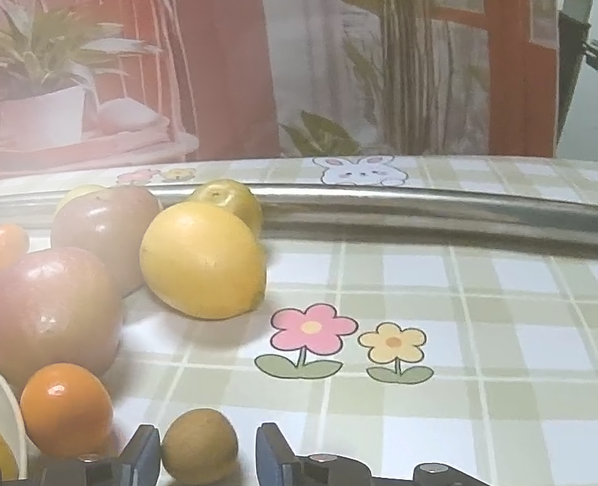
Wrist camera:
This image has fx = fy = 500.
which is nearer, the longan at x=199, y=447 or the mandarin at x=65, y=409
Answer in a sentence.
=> The longan is closer to the camera.
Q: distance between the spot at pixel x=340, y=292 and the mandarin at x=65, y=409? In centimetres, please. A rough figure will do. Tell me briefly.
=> Around 15 centimetres.
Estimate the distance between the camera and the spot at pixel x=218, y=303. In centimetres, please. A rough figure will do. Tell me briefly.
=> 23 centimetres, roughly.
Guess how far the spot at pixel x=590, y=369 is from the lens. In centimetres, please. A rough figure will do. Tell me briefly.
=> Depth: 20 centimetres.
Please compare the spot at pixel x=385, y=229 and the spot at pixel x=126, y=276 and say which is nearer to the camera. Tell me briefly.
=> The spot at pixel x=126, y=276, I think.
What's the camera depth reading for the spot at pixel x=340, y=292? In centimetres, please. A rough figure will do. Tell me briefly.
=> 26 centimetres from the camera.
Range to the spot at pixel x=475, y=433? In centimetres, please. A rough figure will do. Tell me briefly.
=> 18 centimetres or so.
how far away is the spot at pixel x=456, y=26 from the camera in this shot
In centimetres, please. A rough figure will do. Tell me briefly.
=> Approximately 58 centimetres.
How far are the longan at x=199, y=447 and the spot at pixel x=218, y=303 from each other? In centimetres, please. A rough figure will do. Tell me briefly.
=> 10 centimetres
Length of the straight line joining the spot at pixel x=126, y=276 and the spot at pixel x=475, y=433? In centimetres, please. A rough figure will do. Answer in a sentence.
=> I'd say 18 centimetres.
